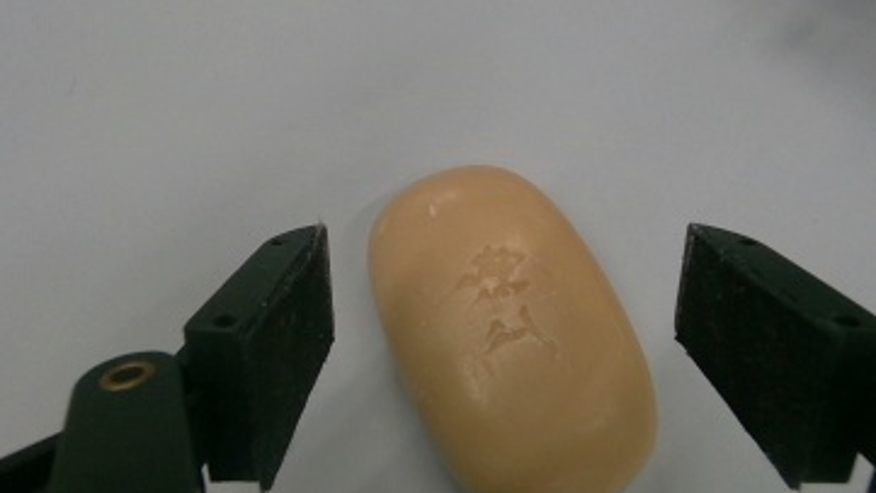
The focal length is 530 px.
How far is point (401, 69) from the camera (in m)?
0.201
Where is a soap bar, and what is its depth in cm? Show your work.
Pixel: (510, 333)
Edges: (412, 395), (611, 288)
Size in pixels = √((611 - 412)² + (395 - 288)²) = 226 px
True size ≈ 5.9 cm
Distance from the camera = focal length · true size / size in pixels = 530 · 5.9 / 226 = 13.8 cm
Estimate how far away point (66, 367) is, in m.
0.149
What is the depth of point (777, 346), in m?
0.075
